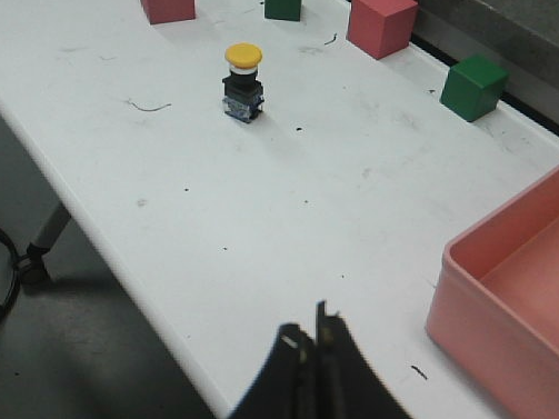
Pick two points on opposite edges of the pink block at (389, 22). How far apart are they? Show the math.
Physical size ~ 7.9 cm
Edges: (350, 14), (411, 28)
Size in pixels = sqrt((411 - 350)**2 + (28 - 14)**2) = 63 px
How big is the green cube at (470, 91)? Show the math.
Physical size ~ 6.6 cm
Edges: (459, 115), (486, 60)
Size in pixels = sqrt((486 - 459)**2 + (115 - 60)**2) = 61 px
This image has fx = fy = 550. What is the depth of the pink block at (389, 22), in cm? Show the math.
Depth = focal length * physical size / size in pixels = 550 * 7.9 / 63 = 69.0 cm
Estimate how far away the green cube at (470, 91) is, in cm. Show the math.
Depth = focal length * physical size / size in pixels = 550 * 6.6 / 61 = 59.5 cm
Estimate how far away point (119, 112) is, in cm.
59.0
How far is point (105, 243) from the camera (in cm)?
47.8
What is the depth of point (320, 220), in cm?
51.6
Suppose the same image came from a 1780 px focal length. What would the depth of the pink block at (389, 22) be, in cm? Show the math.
Depth = focal length * physical size / size in pixels = 1780 * 7.9 / 63 = 223.2 cm
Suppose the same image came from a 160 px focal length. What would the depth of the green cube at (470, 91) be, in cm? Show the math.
Depth = focal length * physical size / size in pixels = 160 * 6.6 / 61 = 17.3 cm
